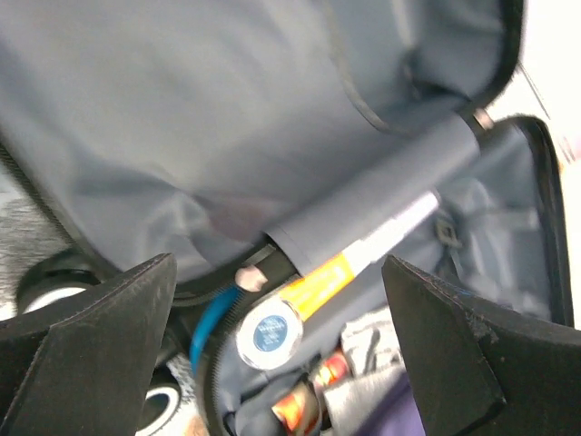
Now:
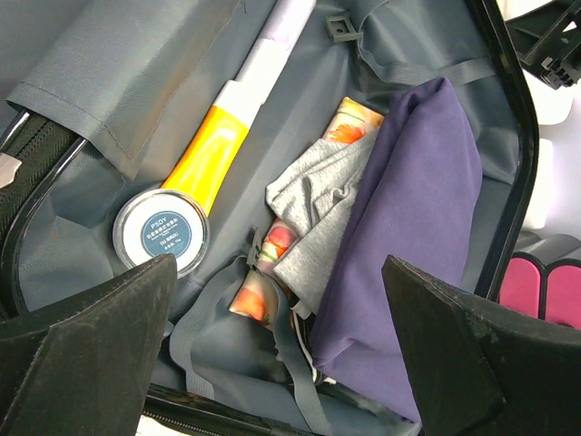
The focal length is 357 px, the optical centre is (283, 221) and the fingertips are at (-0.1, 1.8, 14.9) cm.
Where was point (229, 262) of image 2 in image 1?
[293, 371]
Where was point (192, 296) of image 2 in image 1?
[259, 386]
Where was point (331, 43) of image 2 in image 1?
[435, 239]
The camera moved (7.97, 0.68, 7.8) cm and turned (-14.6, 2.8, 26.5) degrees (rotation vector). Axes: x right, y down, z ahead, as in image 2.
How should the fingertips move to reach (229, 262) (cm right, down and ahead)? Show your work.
In image 1: (293, 371)
Lens distortion: small
Corrected for the turn = (293, 371) rotated by (14.6, -2.8, -26.5) degrees = (317, 260)
Parallax in x = 317 - 229 = 88 px
Pixels from centre = 317 - 283 = 34 px
Depth = (focal length * move right - pixels from centre * move ahead) / parallax = (357 * 7.97 - 34 * 7.8) / 88 = (2845.29 - 265.2) / 88 = 2580.09 / 88 = 29.3 cm
Right of the camera = (x - centre x) * depth / focal length = (229 - 283) * 29.3 / 357 = -4.4 cm
Down from the camera = (y - centre y) * depth / focal length = (262 - 221) * 29.3 / 357 = 3.4 cm
From the fingertips = (right, down, depth) - fingertips = (-4.4, 3.4, 29.3) - (-0.1, 1.8, 14.9) = (-4.3, 1.6, 14.4) cm
Would the fingertips close on that exact spot? no
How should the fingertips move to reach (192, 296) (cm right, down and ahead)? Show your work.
In image 1: (259, 386)
Lens distortion: small
Corrected for the turn = (259, 386) rotated by (14.6, -2.8, -26.5) degrees = (295, 286)
Parallax in x = 295 - 192 = 103 px
Pixels from centre = 295 - 283 = 12 px
Depth = (focal length * move right - pixels from centre * move ahead) / parallax = (357 * 7.97 - 12 * 7.8) / 103 = (2845.29 - 93.6) / 103 = 2751.69 / 103 = 26.7 cm
Right of the camera = (x - centre x) * depth / focal length = (192 - 283) * 26.7 / 357 = -6.8 cm
Down from the camera = (y - centre y) * depth / focal length = (296 - 221) * 26.7 / 357 = 5.6 cm
From the fingertips = (right, down, depth) - fingertips = (-6.8, 5.6, 26.7) - (-0.1, 1.8, 14.9) = (-6.7, 3.8, 11.8) cm
Would the fingertips close on that exact spot? no
